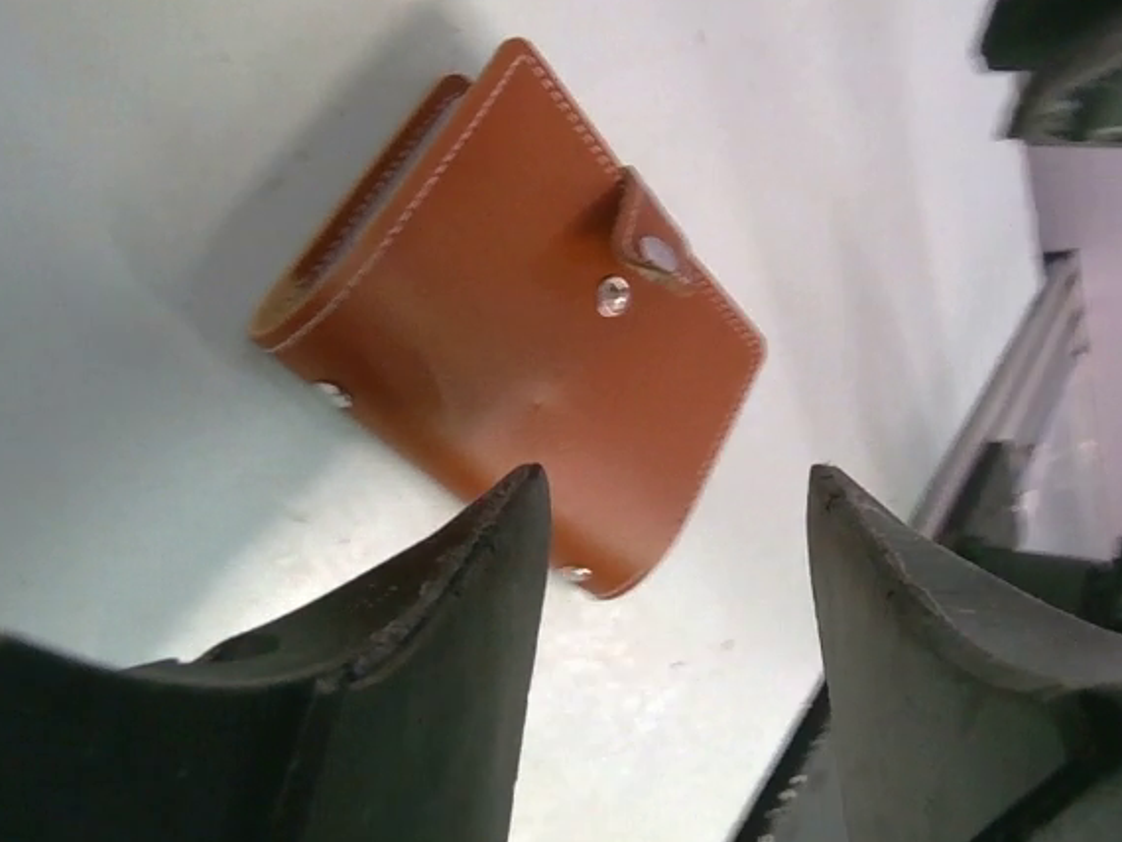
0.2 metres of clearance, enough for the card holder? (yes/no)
Yes.
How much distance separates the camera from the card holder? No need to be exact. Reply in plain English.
The z-distance from the camera to the card holder is 0.16 metres.
